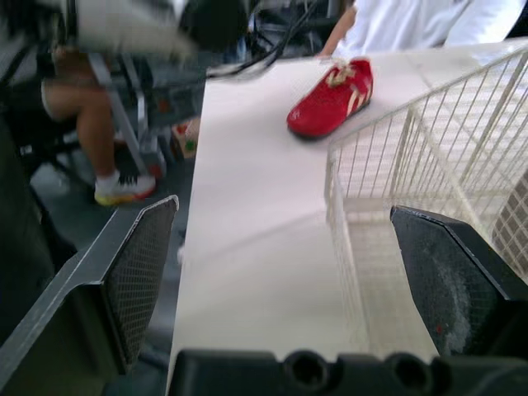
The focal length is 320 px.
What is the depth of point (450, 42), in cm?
78.4
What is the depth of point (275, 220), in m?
0.350
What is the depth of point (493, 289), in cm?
6.0
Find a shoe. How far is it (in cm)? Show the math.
Location: (343, 91)
Opposite edges: (318, 84), (349, 115)
Apparent size = sqrt((349 - 318)^2 + (115 - 84)^2) = 44 px
Real size ≈ 6.4 cm
Depth = focal length * real size / apparent size = 320 * 6.4 / 44 = 46.5 cm
